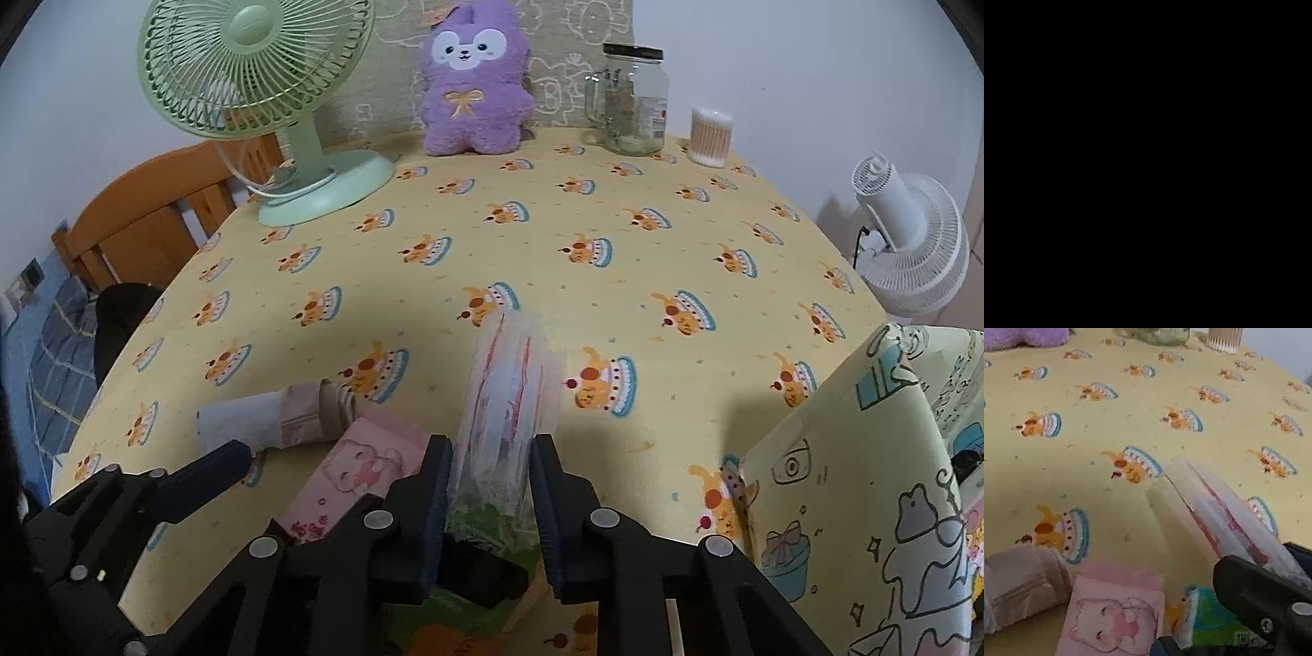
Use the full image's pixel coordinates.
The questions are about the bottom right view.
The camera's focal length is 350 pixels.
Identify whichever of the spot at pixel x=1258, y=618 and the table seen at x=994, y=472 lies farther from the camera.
table seen at x=994, y=472
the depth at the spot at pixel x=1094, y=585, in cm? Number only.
14
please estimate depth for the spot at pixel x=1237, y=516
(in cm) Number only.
15
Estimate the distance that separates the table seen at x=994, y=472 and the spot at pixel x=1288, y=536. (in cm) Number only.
19
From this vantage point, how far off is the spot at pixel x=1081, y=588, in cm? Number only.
14
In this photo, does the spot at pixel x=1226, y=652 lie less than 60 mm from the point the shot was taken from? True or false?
False
